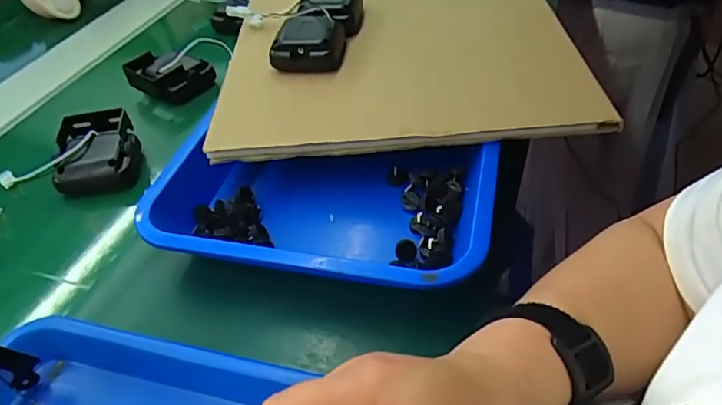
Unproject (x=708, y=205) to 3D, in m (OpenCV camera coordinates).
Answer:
(0.194, 0.002, 0.290)

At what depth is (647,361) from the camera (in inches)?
11.18

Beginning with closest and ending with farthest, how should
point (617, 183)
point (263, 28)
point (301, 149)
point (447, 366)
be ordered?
point (447, 366)
point (301, 149)
point (263, 28)
point (617, 183)

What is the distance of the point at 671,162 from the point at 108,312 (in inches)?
47.44

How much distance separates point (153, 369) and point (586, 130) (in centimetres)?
36.6

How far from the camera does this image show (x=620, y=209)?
47.44 inches

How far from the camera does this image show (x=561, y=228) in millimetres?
1206

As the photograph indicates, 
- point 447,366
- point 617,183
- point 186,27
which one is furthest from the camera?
point 617,183

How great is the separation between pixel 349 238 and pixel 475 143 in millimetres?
128

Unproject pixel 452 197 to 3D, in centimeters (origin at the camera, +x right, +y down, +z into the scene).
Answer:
(7.3, -0.4, 41.6)

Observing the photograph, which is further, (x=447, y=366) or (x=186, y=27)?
(x=186, y=27)

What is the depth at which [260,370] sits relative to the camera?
311mm

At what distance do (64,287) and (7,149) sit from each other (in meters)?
0.22

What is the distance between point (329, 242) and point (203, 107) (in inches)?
11.65

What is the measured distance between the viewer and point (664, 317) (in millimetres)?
281

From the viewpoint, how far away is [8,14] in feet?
2.84

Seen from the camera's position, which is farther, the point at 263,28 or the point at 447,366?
the point at 263,28

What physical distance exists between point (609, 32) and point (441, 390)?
889 millimetres

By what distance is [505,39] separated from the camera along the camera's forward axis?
846mm

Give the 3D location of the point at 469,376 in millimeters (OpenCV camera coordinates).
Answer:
(45, 72, 214)

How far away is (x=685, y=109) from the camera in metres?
1.09

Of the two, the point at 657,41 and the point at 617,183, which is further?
the point at 617,183

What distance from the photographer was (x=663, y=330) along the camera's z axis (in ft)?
0.92
